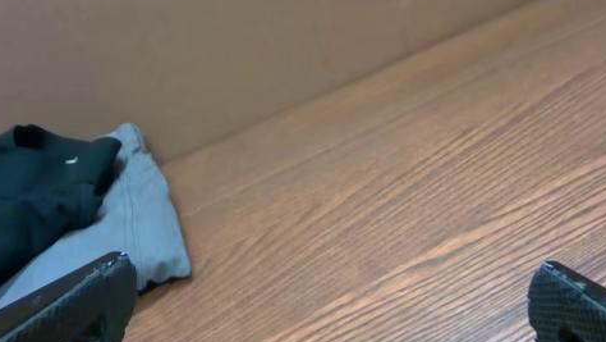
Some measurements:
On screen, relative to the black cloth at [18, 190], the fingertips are lower.
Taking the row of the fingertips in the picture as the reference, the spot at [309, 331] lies below it.
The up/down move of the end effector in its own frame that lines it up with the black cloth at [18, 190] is 0.146 meters down.
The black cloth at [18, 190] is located 0.409 meters from the end effector's fingertips.
